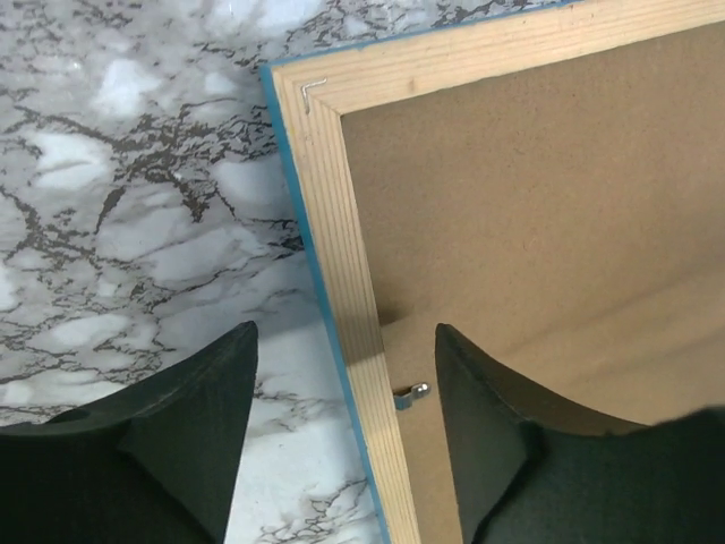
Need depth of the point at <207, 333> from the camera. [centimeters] 14.9 centimeters from the camera.
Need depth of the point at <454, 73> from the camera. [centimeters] 12.0 centimeters from the camera.
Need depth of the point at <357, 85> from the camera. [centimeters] 11.3 centimeters from the camera.
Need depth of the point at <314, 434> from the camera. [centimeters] 18.5 centimeters from the camera.
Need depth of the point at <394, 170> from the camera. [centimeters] 13.8 centimeters from the camera.
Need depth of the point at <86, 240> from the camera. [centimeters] 12.4 centimeters from the camera.
